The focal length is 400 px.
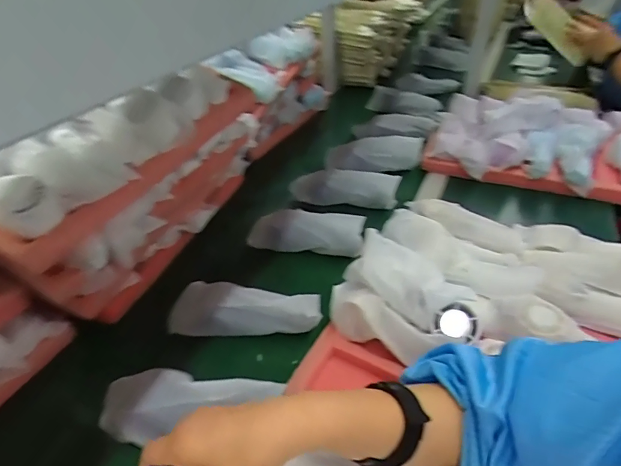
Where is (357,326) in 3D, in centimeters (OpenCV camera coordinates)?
(5.6, 11.4, 48.7)

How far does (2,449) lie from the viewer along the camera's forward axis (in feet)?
1.919

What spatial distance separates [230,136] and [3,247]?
0.366 meters

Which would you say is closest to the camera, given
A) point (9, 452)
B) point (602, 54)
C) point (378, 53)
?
point (9, 452)

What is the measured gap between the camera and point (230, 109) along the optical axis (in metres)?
0.662

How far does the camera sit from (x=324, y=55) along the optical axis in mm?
1201

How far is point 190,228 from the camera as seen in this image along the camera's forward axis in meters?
0.706

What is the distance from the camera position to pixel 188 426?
310mm

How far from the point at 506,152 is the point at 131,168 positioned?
69.4 centimetres

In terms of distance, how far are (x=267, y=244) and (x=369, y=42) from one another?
32.28 inches

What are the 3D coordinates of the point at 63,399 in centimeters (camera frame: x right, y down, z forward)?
(-41.0, 27.6, 67.0)

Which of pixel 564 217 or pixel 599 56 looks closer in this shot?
pixel 564 217

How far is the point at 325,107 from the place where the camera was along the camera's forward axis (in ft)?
3.809

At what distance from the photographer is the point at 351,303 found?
1.620 ft

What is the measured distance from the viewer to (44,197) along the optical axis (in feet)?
1.466

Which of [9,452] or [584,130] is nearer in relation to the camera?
[9,452]

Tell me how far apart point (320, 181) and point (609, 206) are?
1.839 feet

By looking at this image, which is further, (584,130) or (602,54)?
(602,54)

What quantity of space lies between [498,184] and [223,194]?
0.582 m

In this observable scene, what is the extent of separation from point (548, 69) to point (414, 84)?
0.686 metres

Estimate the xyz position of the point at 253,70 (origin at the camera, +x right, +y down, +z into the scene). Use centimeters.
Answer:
(-13.0, -37.2, 92.3)

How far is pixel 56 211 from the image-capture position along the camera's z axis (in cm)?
46.3

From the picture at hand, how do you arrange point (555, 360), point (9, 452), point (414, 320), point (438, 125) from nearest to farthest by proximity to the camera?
point (555, 360)
point (414, 320)
point (9, 452)
point (438, 125)
